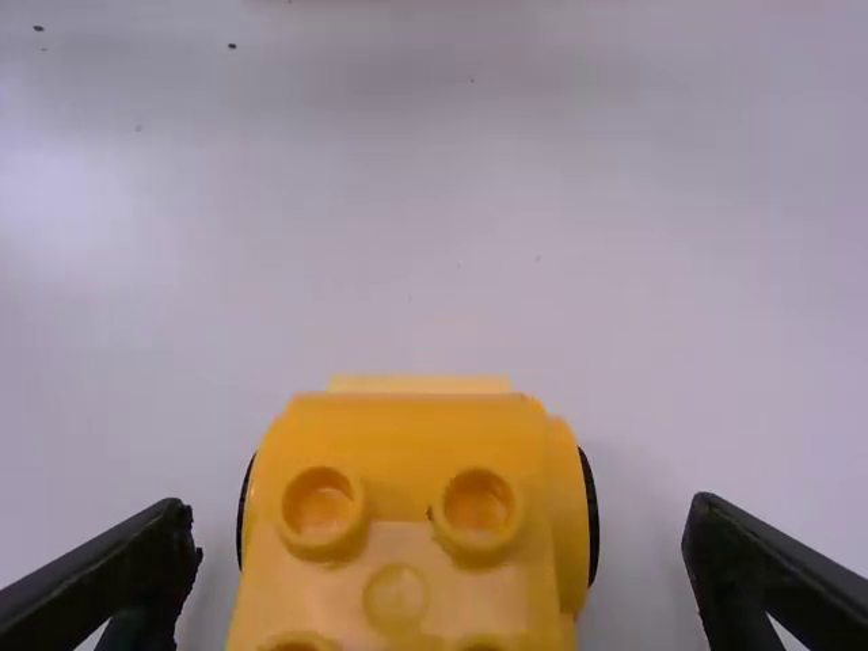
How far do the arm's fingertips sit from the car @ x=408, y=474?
0.032 m
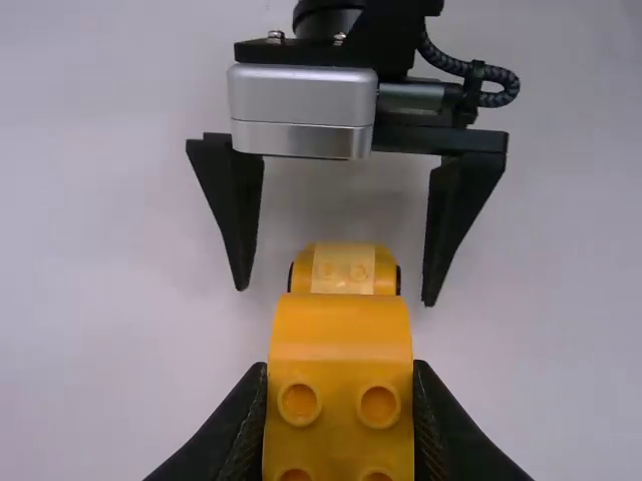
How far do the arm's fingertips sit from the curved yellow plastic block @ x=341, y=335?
0.015 m
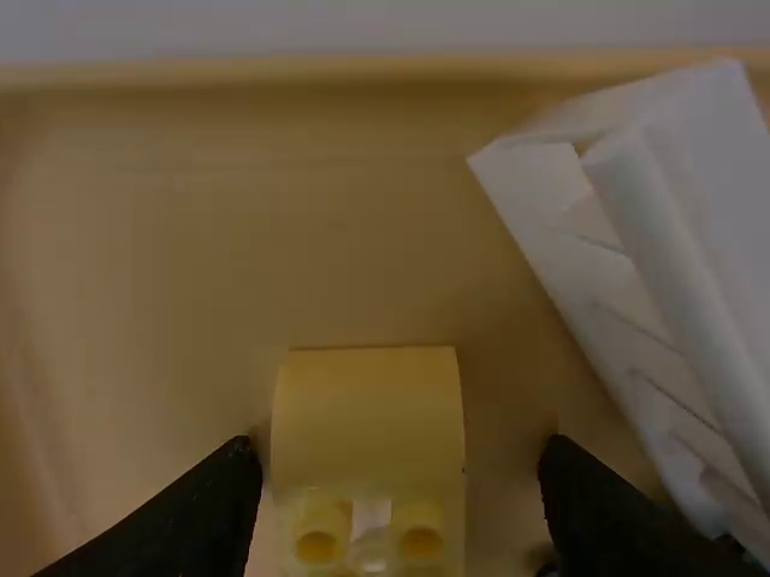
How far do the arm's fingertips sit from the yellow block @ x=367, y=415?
0.022 m
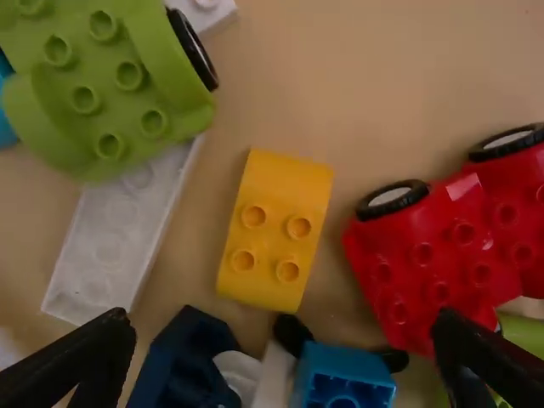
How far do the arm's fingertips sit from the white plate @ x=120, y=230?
0.074 m
